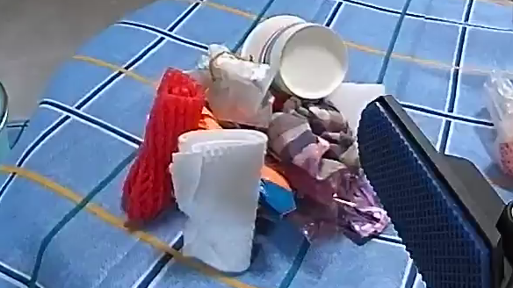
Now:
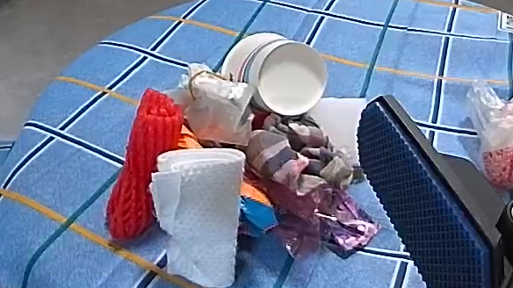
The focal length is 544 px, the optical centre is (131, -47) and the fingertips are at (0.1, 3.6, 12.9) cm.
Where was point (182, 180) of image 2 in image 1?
[202, 161]
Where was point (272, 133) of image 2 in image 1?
[293, 117]
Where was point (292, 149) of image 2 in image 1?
[312, 133]
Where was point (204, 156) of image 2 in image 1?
[225, 137]
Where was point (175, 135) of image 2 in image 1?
[196, 116]
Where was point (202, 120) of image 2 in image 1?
[223, 101]
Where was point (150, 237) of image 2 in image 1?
[167, 218]
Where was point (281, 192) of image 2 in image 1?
[300, 176]
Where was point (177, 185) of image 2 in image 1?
[198, 166]
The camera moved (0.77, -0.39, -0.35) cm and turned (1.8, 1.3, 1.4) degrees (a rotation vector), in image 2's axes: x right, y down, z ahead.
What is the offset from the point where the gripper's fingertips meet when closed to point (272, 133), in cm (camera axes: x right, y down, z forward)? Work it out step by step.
In image 1: (293, 117)
Lens distortion: too large to triangulate
Estimated depth ≈ 33.6 cm
Right of the camera ≈ 9.3 cm
Down from the camera ≈ 11.9 cm
From the fingertips = (right, down, depth) − fingertips = (9.3, 11.9, 33.6) − (0.1, 3.6, 12.9) = (9.2, 8.3, 20.7) cm
Between the fingers? no
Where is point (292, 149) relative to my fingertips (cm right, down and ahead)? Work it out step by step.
In image 1: (312, 133)
Lens distortion: too large to triangulate
Estimated depth ≈ 33.7 cm
Right of the camera ≈ 10.8 cm
Down from the camera ≈ 13.2 cm
From the fingertips = (right, down, depth) − fingertips = (10.8, 13.2, 33.7) − (0.1, 3.6, 12.9) = (10.7, 9.6, 20.8) cm
Between the fingers? no
